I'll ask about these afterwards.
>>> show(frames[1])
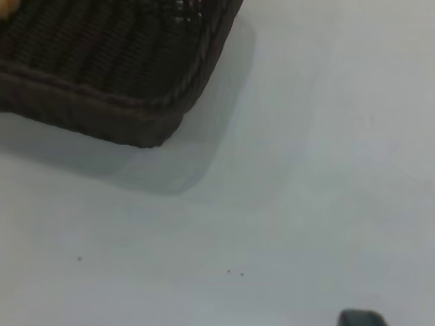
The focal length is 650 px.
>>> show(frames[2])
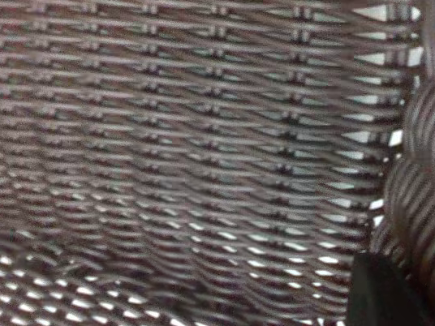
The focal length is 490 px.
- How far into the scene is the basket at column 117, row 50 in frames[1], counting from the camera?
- That's 563 mm.
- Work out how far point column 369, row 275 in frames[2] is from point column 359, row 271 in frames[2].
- ~6 mm
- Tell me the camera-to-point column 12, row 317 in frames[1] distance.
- Depth: 443 mm.
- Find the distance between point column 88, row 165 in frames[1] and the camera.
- Point column 88, row 165 in frames[1] sits about 513 mm away.
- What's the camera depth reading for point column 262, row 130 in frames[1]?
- It's 532 mm away.
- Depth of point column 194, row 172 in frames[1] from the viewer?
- Looks like 510 mm.
